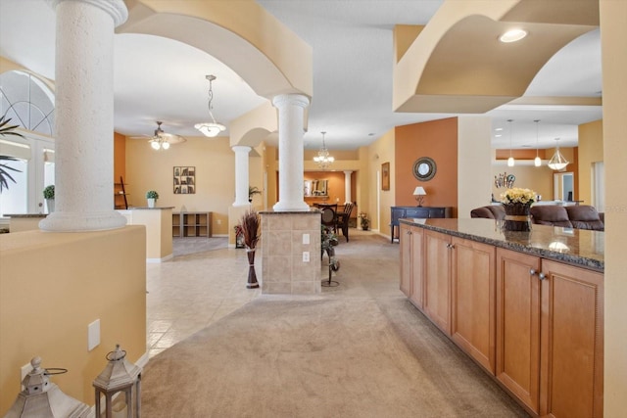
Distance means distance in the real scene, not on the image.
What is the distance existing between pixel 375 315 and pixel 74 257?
238 cm

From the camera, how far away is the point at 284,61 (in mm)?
3361

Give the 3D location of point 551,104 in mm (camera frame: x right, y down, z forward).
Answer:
(4576, -2019, 6242)

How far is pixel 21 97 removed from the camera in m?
5.07

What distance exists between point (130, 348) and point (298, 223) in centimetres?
211

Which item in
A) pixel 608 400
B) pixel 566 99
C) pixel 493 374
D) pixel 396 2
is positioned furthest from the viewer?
pixel 566 99

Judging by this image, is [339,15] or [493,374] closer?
[493,374]

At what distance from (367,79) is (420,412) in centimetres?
466

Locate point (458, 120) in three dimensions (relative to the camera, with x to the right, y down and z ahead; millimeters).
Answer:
(3213, -1961, 7207)

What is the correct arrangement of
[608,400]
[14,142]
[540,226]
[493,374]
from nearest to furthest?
[608,400]
[493,374]
[540,226]
[14,142]

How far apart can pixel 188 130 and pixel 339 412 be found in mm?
8264

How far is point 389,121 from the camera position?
25.8ft

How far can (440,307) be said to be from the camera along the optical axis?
8.06 feet

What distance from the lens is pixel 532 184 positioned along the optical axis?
12.8 meters

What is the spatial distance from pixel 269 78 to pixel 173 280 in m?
2.92

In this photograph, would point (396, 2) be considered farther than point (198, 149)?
No

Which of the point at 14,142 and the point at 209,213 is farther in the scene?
the point at 209,213

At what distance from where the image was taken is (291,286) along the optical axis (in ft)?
12.3

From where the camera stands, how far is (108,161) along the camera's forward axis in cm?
188

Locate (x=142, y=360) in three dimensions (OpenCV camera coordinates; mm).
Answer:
(-1107, 983, 2098)

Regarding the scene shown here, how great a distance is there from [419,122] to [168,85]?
561 cm

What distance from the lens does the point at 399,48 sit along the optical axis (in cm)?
353

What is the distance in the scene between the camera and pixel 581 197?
8.37m
